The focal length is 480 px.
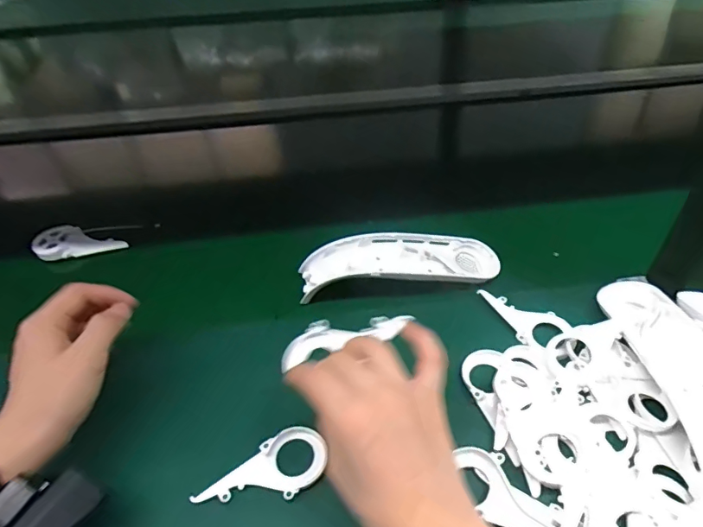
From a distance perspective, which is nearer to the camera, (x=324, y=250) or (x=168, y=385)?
(x=168, y=385)

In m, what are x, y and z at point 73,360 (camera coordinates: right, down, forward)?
(-0.186, 0.065, 0.342)

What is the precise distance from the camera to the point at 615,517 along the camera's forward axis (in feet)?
0.99

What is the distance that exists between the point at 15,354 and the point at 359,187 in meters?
0.95

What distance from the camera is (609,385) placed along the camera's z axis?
36.1 cm

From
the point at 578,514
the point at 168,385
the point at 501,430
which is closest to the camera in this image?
the point at 578,514

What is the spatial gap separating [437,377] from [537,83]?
0.65 m

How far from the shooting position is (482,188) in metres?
1.27

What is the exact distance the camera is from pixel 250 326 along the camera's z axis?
46.9 centimetres

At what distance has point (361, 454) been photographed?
0.835 ft

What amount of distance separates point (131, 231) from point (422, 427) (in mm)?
439

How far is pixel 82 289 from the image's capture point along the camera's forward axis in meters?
0.38

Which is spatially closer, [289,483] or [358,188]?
[289,483]

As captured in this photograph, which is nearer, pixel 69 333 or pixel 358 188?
pixel 69 333

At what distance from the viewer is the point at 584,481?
318 millimetres

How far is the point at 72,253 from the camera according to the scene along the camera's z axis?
0.55 metres

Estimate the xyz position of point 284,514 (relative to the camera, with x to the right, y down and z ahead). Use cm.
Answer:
(-4.5, 17.2, 33.5)

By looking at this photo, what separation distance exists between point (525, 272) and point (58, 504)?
41.4cm

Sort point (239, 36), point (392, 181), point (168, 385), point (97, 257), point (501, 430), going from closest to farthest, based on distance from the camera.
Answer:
point (501, 430), point (168, 385), point (97, 257), point (392, 181), point (239, 36)

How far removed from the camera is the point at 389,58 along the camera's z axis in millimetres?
1611

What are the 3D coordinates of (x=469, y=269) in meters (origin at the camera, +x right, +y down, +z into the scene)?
(0.120, 0.006, 0.479)

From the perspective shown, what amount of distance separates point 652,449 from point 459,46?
1094 mm

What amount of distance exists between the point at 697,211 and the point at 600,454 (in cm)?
21.3
